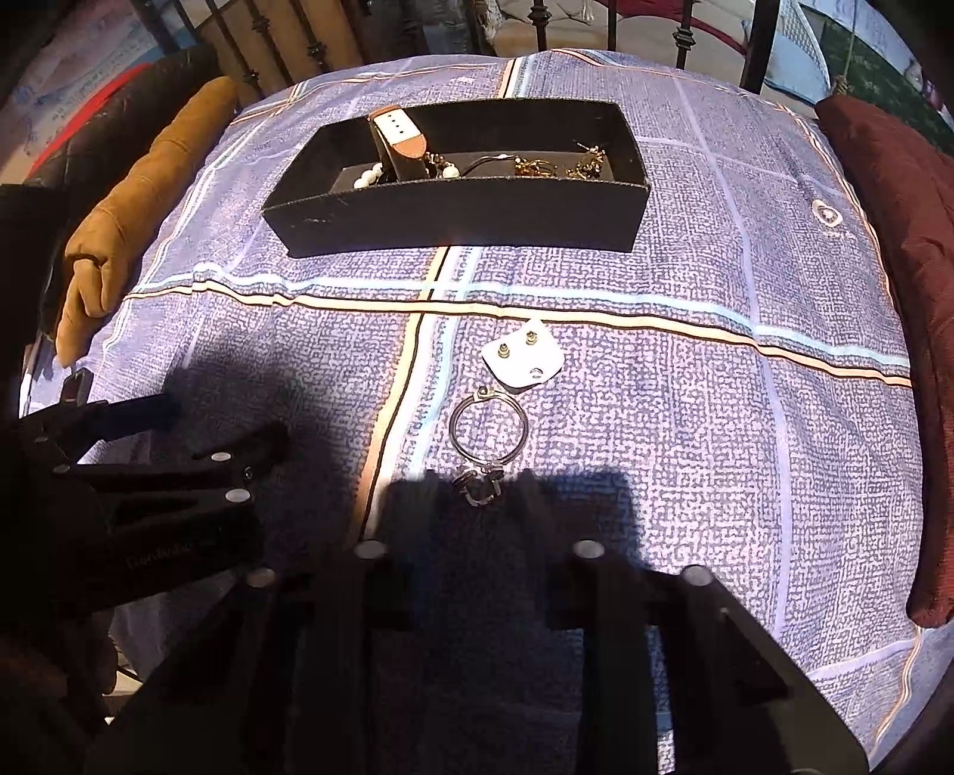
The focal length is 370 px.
Question: Suppose the lens faces south horizontally: is the black jewelry tray at column 316, row 211 more to the west or east of the image centre?
Answer: east

Question: Which side of centre would the black jewelry tray at column 316, row 211 appear on in a copy of this photo wrongly mirrored left-to-right twice, left or right?
Answer: left

